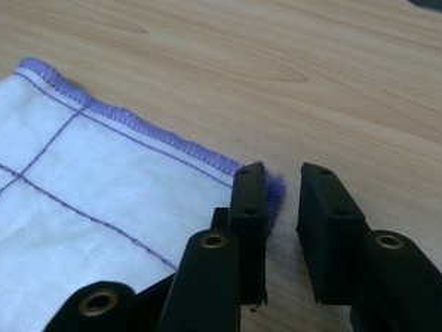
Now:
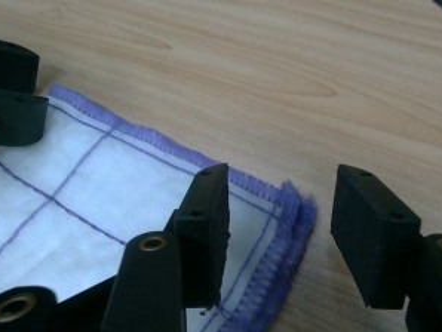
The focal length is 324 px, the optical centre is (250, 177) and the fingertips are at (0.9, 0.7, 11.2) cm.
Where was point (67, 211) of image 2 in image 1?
[36, 188]
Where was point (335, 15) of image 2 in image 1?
[310, 6]
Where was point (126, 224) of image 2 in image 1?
[98, 201]
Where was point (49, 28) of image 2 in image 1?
[23, 10]
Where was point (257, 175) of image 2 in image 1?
[228, 155]
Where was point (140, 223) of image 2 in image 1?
[111, 200]
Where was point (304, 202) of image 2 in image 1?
[274, 181]
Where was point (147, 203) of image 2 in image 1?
[120, 182]
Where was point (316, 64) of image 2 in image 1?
[290, 51]
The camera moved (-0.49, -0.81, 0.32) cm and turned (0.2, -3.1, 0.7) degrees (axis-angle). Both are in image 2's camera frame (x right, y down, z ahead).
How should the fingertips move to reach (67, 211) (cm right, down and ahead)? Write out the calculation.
Match in image 1: (36, 188)
Lens distortion: small
With the camera's turn undone = (36, 188) rotated by (-0.2, 3.1, -0.7) degrees = (60, 191)
Shift in y = 191 - 211 = -20 px
Pixels from centre = 191 - 177 = 14 px
Depth = (focal length · move down - pixels from centre · move ahead) / shift = (324 · (-0.81) - 14 · 0.32) / (-20) = (-262.44 - 4.48) / (-20) = -266.92 / (-20) = 13.3 cm
Right of the camera = (x - centre x) · depth / focal length = (67 - 250) · 13.3 / 324 = -7.5 cm
Down from the camera = (y - centre y) · depth / focal length = (211 - 177) · 13.3 / 324 = 1.4 cm
From the fingertips = (right, down, depth) - fingertips = (-7.5, 1.4, 13.3) - (0.9, 0.7, 11.2) = (-8.4, 0.7, 2.1) cm
Between the fingers? no
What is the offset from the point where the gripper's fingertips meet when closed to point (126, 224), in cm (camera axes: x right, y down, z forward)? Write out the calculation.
Match in image 1: (98, 201)
Lens distortion: small
With the camera's turn undone = (98, 201) rotated by (-0.2, 3.1, -0.7) degrees = (119, 203)
Shift in y = 203 - 224 = -21 px
Pixels from centre = 203 - 177 = 26 px
Depth = (focal length · move down - pixels from centre · move ahead) / shift = (324 · (-0.81) - 26 · 0.32) / (-21) = (-262.44 - 8.32) / (-21) = -270.76 / (-21) = 12.9 cm
Right of the camera = (x - centre x) · depth / focal length = (126 - 250) · 12.9 / 324 = -4.9 cm
Down from the camera = (y - centre y) · depth / focal length = (224 - 177) · 12.9 / 324 = 1.9 cm
From the fingertips = (right, down, depth) - fingertips = (-4.9, 1.9, 12.9) - (0.9, 0.7, 11.2) = (-5.8, 1.2, 1.7) cm
Between the fingers? no
